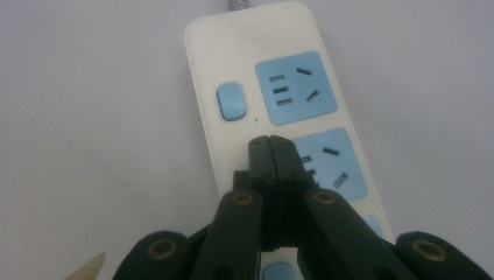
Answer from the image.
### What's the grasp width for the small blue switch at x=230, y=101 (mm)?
Just about 12 mm.

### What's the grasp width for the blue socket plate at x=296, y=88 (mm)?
Just about 33 mm.

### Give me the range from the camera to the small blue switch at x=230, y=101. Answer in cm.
The camera is 12.0 cm from the small blue switch at x=230, y=101.

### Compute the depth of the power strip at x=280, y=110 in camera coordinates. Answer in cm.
I'd say 12.1 cm.

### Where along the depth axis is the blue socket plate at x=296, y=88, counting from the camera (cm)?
Its depth is about 12.3 cm.

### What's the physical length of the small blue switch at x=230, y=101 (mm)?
I'd say 18 mm.

